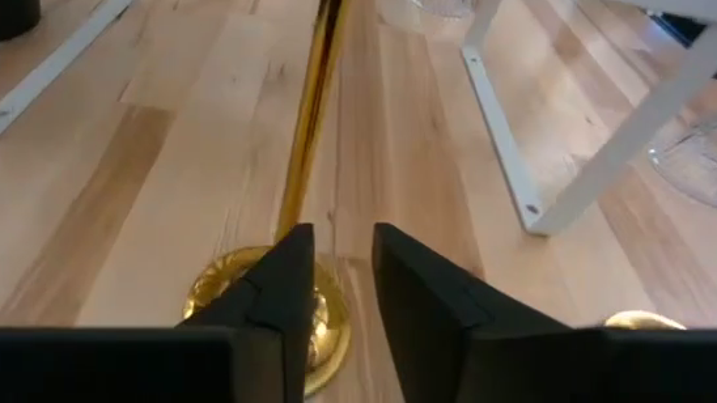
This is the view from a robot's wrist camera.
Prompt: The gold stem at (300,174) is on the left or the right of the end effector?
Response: left

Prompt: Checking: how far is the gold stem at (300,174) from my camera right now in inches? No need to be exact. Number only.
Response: 5

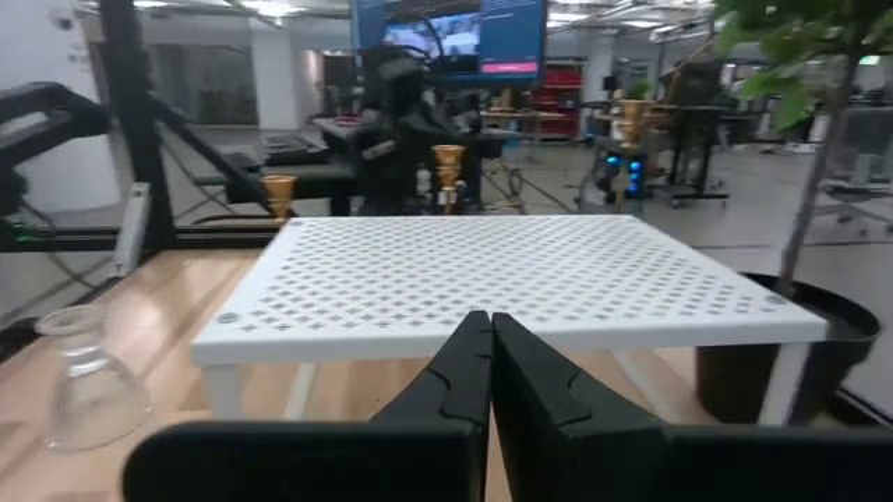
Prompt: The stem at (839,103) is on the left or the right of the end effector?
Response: right

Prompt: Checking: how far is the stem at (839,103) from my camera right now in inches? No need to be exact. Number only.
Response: 12

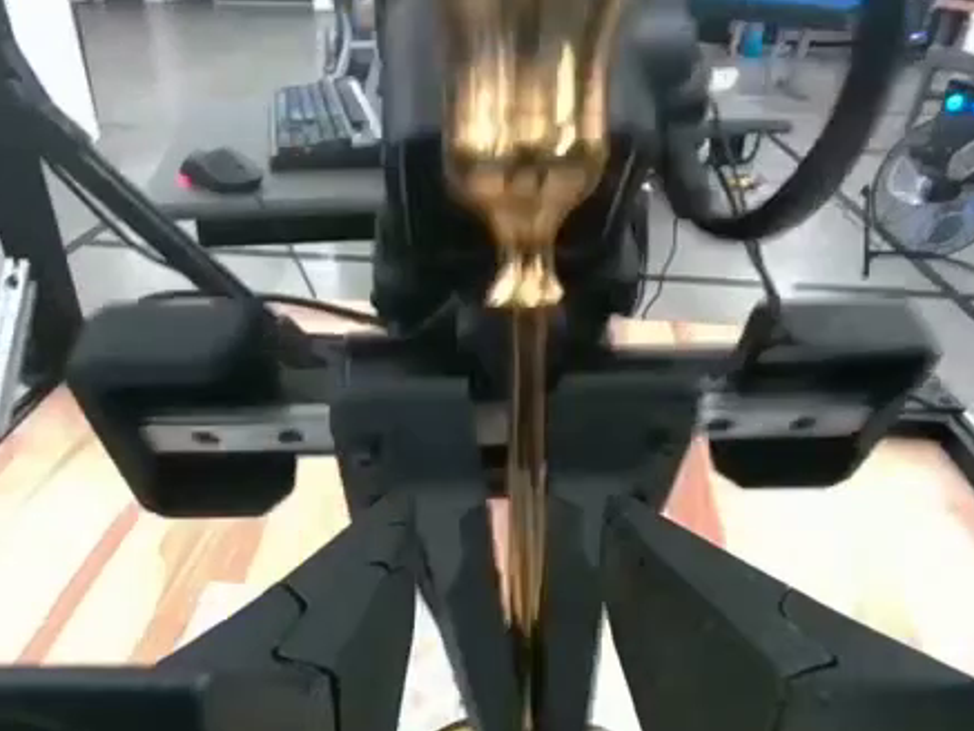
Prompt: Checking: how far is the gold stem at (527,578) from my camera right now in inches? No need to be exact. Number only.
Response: 5

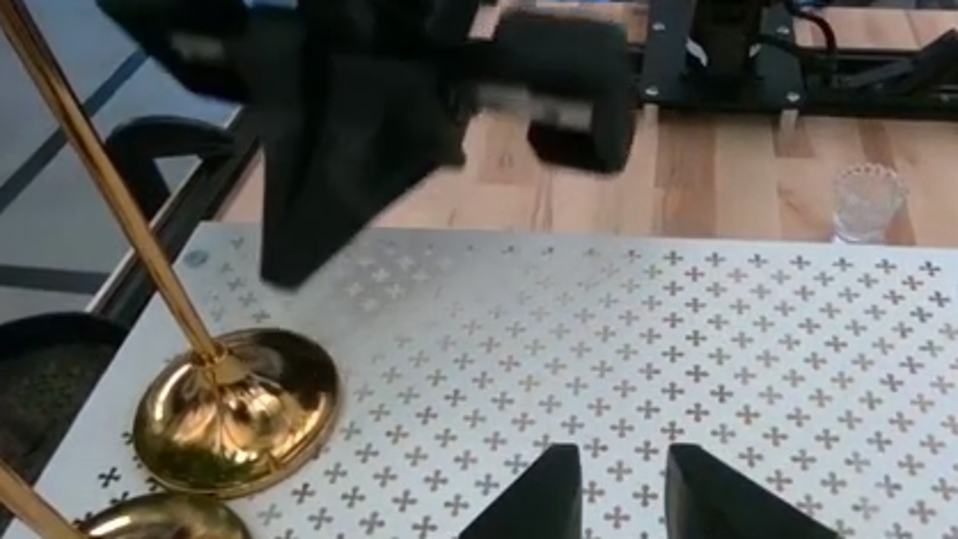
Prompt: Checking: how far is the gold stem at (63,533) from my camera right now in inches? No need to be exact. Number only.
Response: 7

